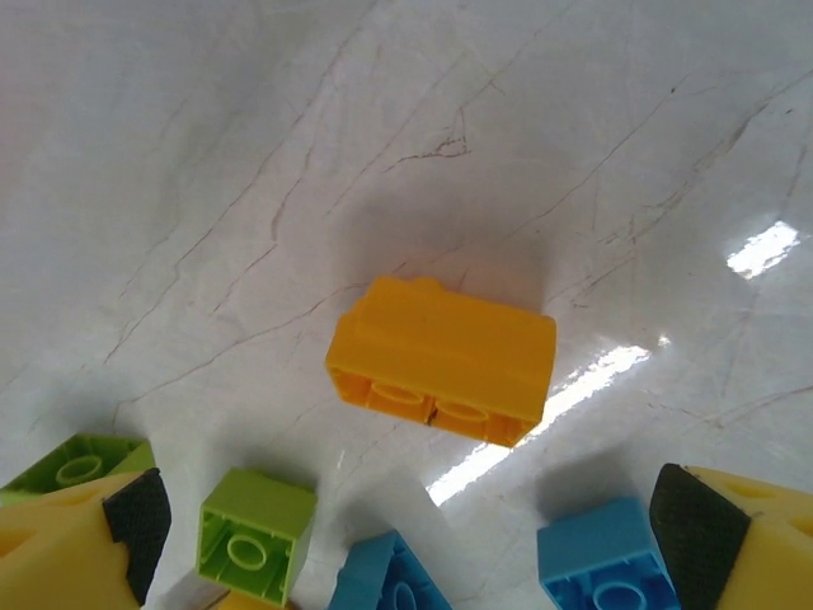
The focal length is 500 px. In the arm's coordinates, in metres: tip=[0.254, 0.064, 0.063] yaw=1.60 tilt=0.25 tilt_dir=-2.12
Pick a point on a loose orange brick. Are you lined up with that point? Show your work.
Loose orange brick: pixel (438, 362)
Going straight down, the gripper lands at: (433, 411)
Gap right in the picture ≈ 0.002 m
Gap up in the picture ≈ 0.017 m
Picture right, in the arm's axes = (cos(yaw), sin(yaw)) = (cos(1.60), sin(1.60)) = (-0.029, 1.000)
Picture up, in the arm's axes = (-sin(yaw), cos(yaw)) = (-1.000, -0.029)
Move = gap right × picture right + gap up × picture up = 0.002 × (-0.029, 1.000) + 0.017 × (-1.000, -0.029) = (-0.017, 0.002) m
Target = tip + move = (0.254, 0.064) + (-0.017, 0.002) = (0.237, 0.066) m
Distance to move = √((-0.017)² + 0.002²) = 0.017 m
Lined up (within 0.02 m)? 0.017 < 0.02, so yes
